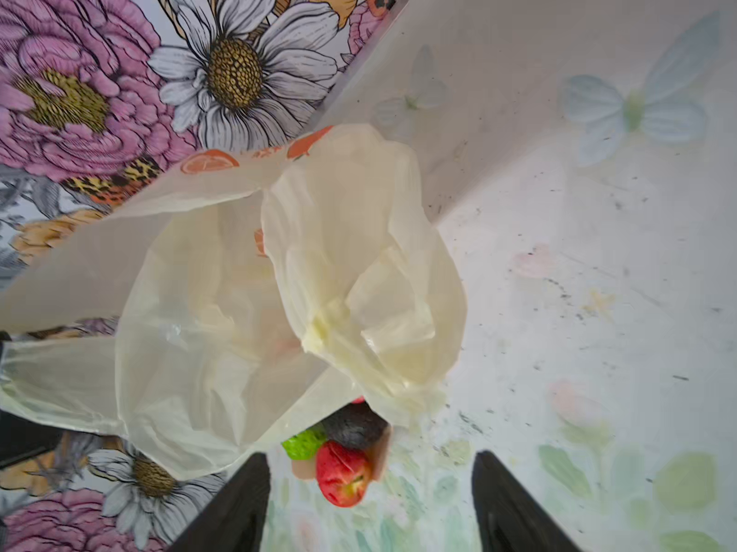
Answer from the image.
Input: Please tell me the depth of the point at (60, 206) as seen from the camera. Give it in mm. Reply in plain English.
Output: The estimated depth of the point at (60, 206) from the camera is 576 mm.
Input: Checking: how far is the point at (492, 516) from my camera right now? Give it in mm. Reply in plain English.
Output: Measured from the camera, the point at (492, 516) is 76 mm away.
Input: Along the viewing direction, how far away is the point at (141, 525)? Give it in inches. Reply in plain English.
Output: Seen from the camera, the point at (141, 525) lies at a depth of 26 in.
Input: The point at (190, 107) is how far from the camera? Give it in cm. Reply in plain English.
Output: In camera coordinates, the point at (190, 107) has a depth of 50 cm.
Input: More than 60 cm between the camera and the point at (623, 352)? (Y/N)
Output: N
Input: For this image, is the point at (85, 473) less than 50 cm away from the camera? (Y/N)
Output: N
